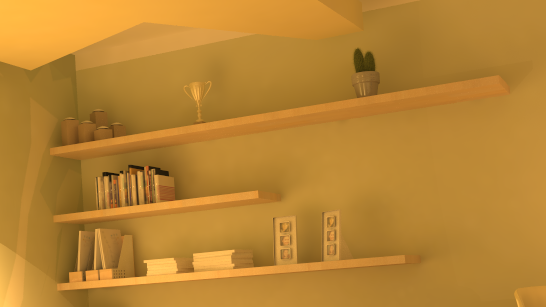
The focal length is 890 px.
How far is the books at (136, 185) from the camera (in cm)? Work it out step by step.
Endpoints: (135, 165), (136, 204)
Real span: about 22.8 cm
Span in pixels = sqrt((136 - 135)^2 + (204 - 165)^2) = 39 px
Distance from the camera = focal length * real span / span in pixels = 890 * 22.8 / 39 = 520.3 cm
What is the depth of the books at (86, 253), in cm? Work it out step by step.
Endpoints: (87, 230), (84, 271)
Real span: about 24.2 cm
Span in pixels = sqrt((87 - 84)^2 + (271 - 230)^2) = 41 px
Distance from the camera = focal length * real span / span in pixels = 890 * 24.2 / 41 = 525.3 cm
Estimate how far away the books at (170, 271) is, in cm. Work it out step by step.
Endpoints: (146, 273), (193, 270)
Real span: about 26.6 cm
Span in pixels = sqrt((193 - 146)^2 + (273 - 270)^2) = 47 px
Distance from the camera = focal length * real span / span in pixels = 890 * 26.6 / 47 = 503.7 cm
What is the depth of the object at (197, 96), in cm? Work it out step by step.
Endpoints: (205, 81), (197, 123)
Real span: about 23.9 cm
Span in pixels = sqrt((205 - 197)^2 + (123 - 81)^2) = 43 px
Distance from the camera = focal length * real span / span in pixels = 890 * 23.9 / 43 = 494.7 cm
